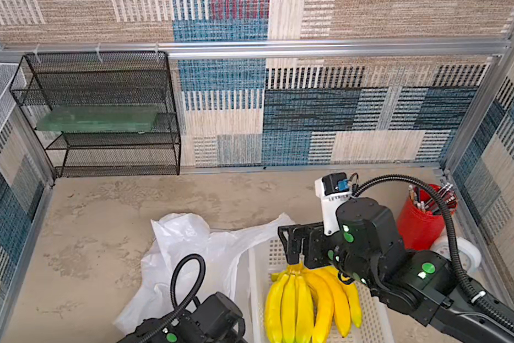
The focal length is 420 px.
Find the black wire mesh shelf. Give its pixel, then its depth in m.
(95, 119), 0.958 m
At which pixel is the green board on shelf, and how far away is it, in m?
(59, 119), 1.009 m
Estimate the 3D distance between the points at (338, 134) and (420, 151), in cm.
26.2
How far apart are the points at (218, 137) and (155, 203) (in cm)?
25.9
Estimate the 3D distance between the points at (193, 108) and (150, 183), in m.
0.260
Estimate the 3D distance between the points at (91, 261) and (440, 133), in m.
1.021
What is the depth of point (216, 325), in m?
0.633
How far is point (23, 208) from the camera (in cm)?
113.6
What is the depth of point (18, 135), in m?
1.112
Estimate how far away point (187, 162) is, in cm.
125.1
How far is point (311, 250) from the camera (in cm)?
64.5
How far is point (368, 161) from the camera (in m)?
1.271
